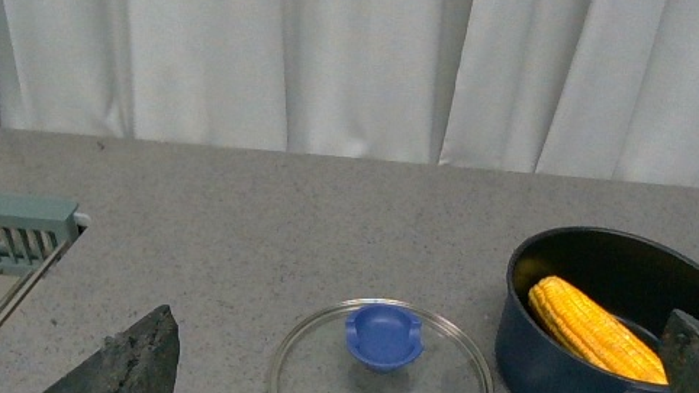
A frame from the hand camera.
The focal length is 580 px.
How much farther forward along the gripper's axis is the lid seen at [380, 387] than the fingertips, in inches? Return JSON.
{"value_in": 9.4}
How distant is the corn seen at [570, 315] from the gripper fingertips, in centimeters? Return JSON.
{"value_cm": 36.6}
